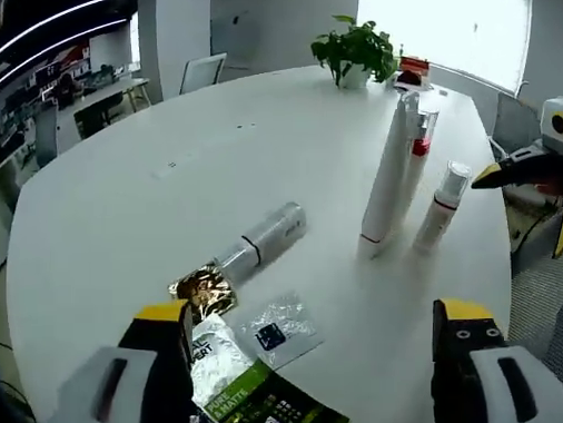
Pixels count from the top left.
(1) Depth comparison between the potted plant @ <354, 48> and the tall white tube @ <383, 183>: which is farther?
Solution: The potted plant.
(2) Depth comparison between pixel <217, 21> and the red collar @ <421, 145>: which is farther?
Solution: Pixel <217, 21>.
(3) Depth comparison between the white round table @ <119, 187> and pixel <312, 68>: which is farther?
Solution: Pixel <312, 68>.
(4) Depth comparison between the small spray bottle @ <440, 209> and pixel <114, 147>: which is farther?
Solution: Pixel <114, 147>.
